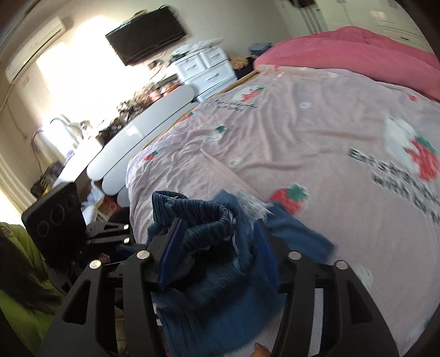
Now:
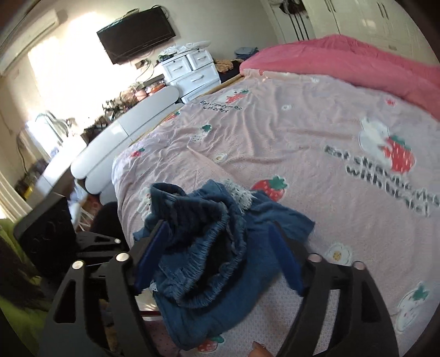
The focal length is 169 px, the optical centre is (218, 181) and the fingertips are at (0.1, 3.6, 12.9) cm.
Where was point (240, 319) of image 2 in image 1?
[244, 342]
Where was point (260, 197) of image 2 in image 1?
[277, 212]
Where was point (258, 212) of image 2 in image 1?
[273, 229]
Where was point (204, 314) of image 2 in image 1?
[206, 334]
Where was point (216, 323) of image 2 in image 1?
[217, 345]
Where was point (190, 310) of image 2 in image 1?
[192, 329]
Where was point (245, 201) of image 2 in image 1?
[259, 216]
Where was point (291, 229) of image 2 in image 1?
[307, 252]
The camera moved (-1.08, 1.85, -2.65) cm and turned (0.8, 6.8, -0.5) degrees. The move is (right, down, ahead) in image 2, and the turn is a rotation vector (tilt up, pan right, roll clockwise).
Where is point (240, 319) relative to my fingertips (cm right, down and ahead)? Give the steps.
Same point in image 1: (244, 342)
Lens distortion: too large to triangulate
Depth ~ 13.7 cm
Right of the camera ~ 2.4 cm
Down from the camera ~ 15.1 cm
From the fingertips = (right, down, depth) - fingertips = (2.4, 15.1, 13.7) - (0.1, 3.6, 12.9) = (2.3, 11.5, 0.8) cm
Is that point where the fingertips would close? no
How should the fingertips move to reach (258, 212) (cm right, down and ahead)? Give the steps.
Same point in image 1: (273, 229)
Lens distortion: too large to triangulate
Depth ~ 20.4 cm
Right of the camera ~ 5.0 cm
Down from the camera ~ 3.9 cm
From the fingertips = (right, down, depth) - fingertips = (5.0, 3.9, 20.4) - (0.1, 3.6, 12.9) = (4.9, 0.3, 7.5) cm
Is that point where the fingertips would close? no
